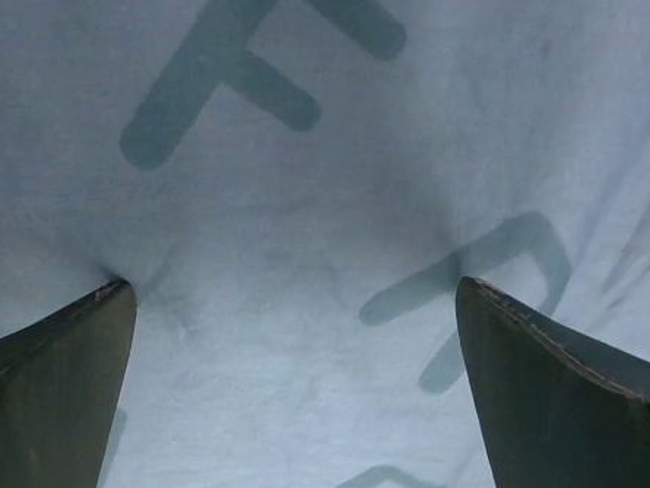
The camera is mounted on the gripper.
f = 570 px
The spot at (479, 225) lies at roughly 15.5 centimetres from the camera.
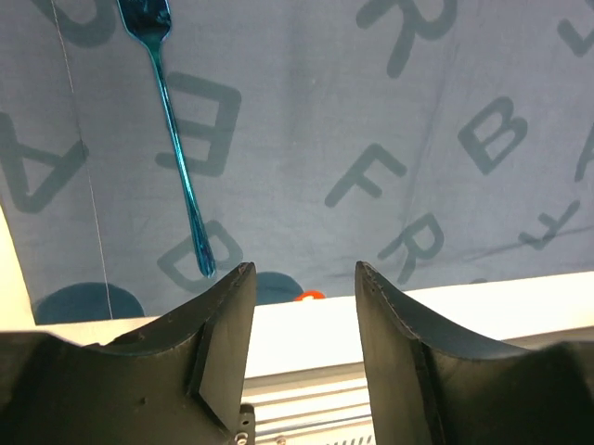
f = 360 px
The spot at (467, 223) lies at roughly 31.0 centimetres from the camera.
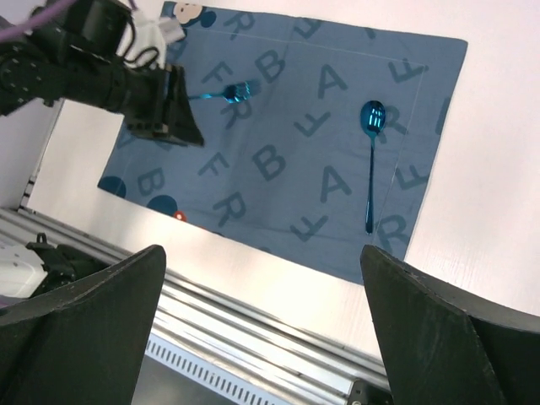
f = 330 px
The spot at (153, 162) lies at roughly 63.6 centimetres from the camera.
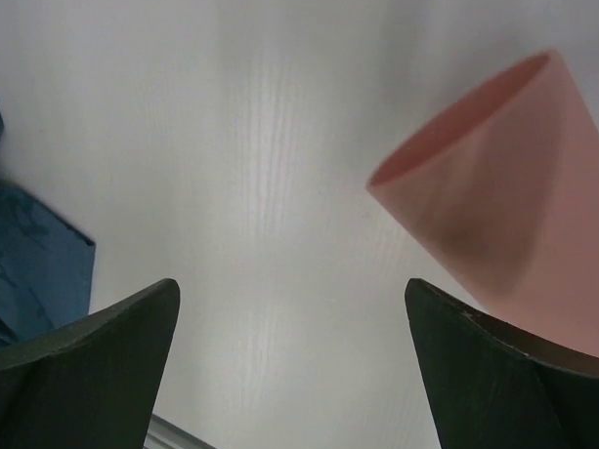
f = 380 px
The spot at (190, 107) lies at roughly 26.0 centimetres from the camera.
